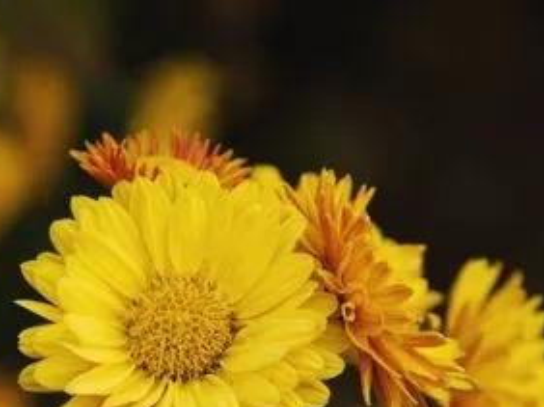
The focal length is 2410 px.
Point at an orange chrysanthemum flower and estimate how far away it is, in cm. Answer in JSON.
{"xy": [506, 390], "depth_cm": 35.0}
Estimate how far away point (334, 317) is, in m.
0.325
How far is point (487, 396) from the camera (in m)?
0.346
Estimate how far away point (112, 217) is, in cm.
32.1
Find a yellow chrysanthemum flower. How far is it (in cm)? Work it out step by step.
Pixel: (178, 323)
Edge pixels: (20, 338), (332, 311)
Apparent span = √((332 - 20)² + (338 - 311)²) = 313 px
Physical span ≈ 4.2 cm
Depth = focal length · physical span / apparent span = 2410 · 4.2 / 313 = 32.3 cm
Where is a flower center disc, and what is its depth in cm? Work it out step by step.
Pixel: (178, 328)
Edge pixels: (134, 361), (220, 296)
Apparent span = √((220 - 134)² + (361 - 296)²) = 108 px
Physical span ≈ 1.5 cm
Depth = focal length · physical span / apparent span = 2410 · 1.5 / 108 = 33.5 cm
